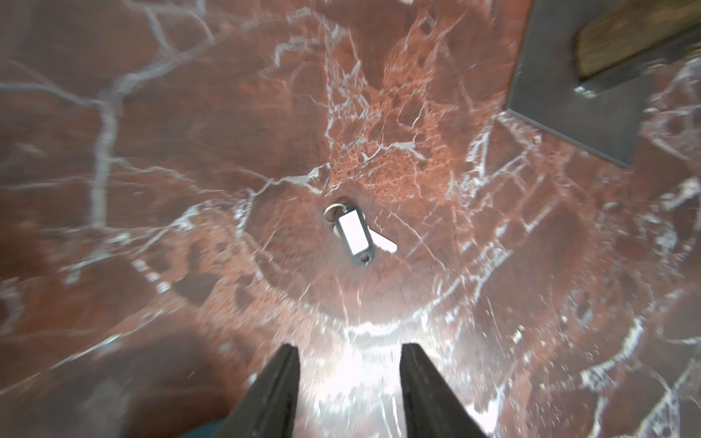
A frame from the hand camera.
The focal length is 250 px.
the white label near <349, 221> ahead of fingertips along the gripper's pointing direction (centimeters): 10.3
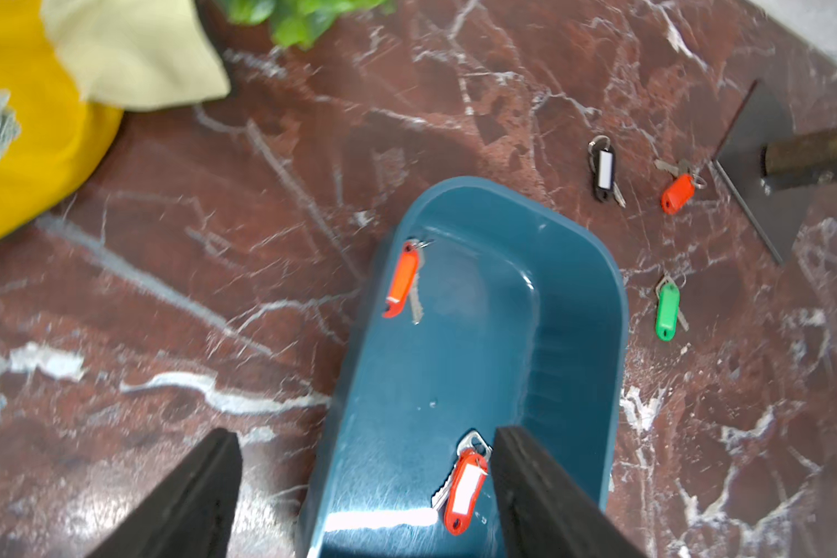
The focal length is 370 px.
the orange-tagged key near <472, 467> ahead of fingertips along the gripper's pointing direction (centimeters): 9.3
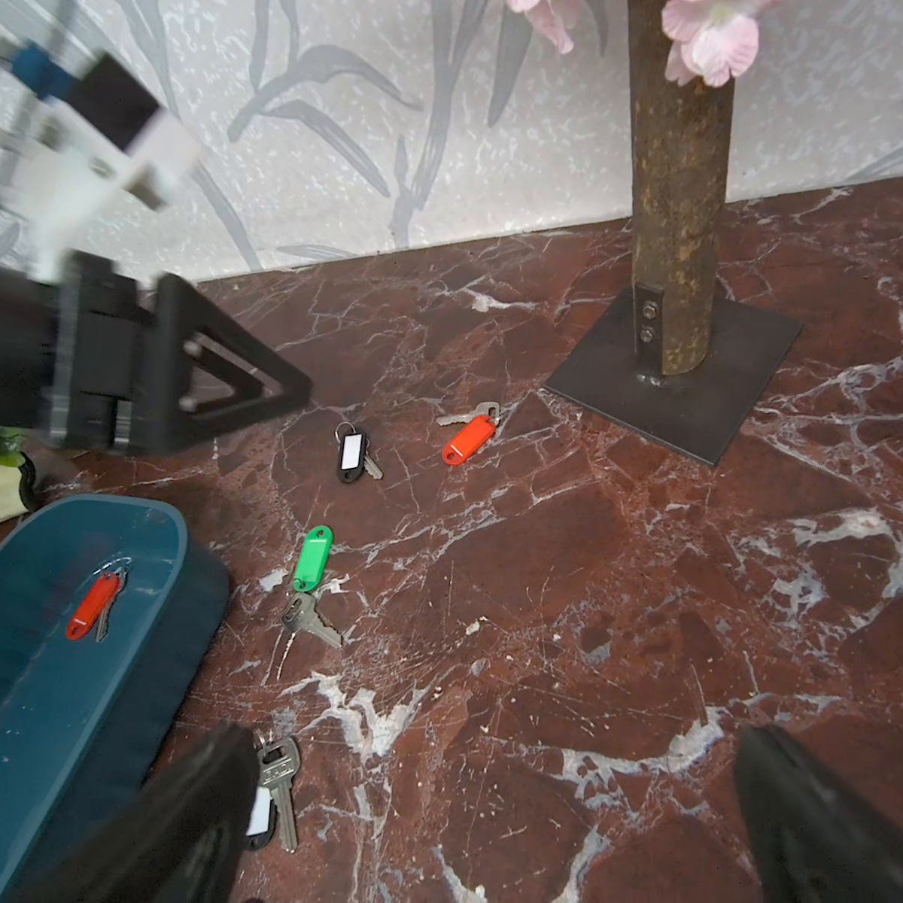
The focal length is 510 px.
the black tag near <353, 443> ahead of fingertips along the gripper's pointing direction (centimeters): 31.5
